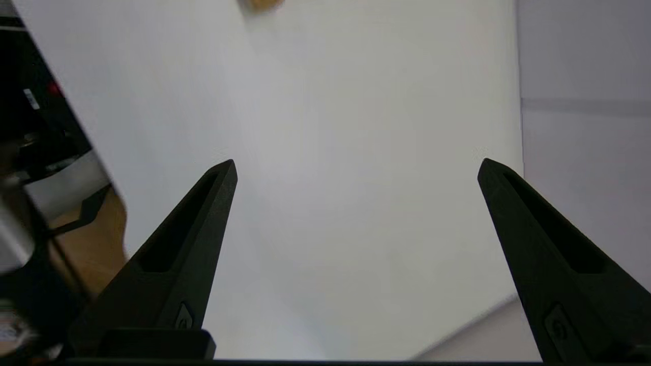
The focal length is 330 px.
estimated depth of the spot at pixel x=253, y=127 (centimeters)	39.5
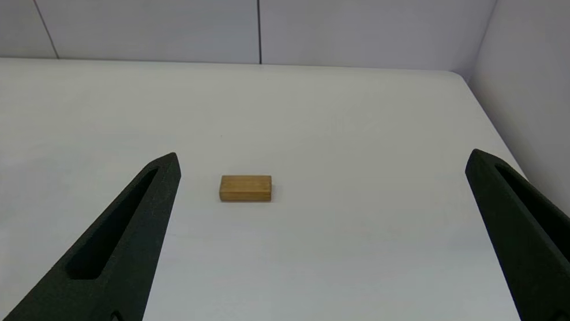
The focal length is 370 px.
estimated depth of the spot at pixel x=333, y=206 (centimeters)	38.9
